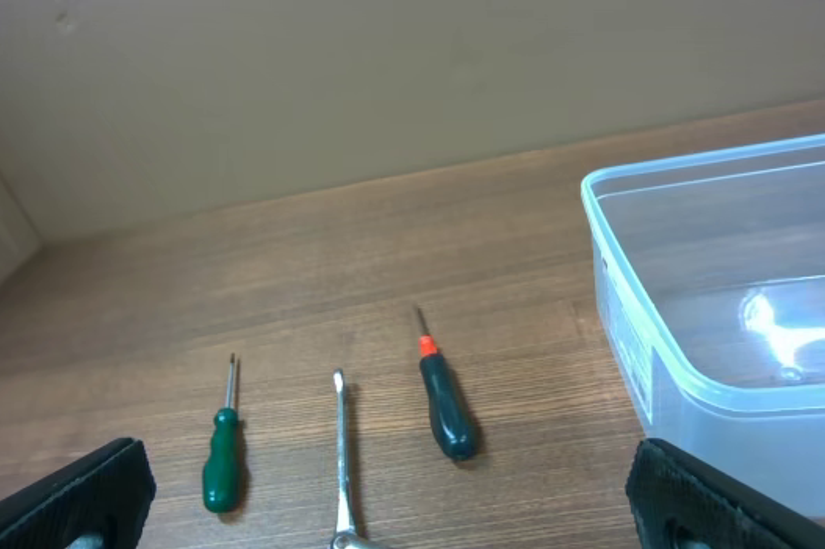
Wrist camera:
Is the container at x=742, y=233 more or less of a hazard to an arm working on the right side of the view than to one on the left? Answer: More.
If you guide a person facing the camera toward the container at x=742, y=233 by clock directions, with 12 straight ahead, is it closer to 9 o'clock or 3 o'clock? Answer: 9 o'clock.
